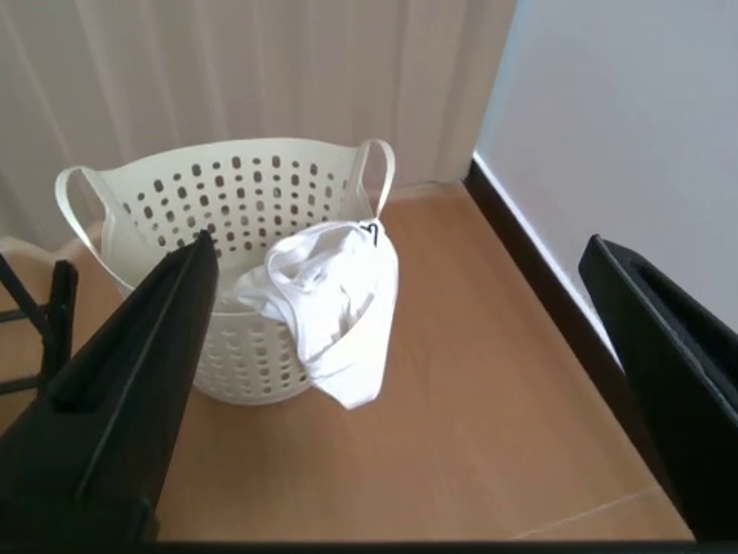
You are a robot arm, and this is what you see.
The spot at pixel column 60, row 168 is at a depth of 1004 mm.
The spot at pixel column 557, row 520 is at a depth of 813 mm.
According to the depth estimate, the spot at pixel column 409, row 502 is 812 mm from the camera.
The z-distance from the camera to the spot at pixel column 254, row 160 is 903 mm.
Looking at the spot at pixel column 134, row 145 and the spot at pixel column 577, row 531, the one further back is the spot at pixel column 134, row 145.
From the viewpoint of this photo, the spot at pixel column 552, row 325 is 1079 mm away.
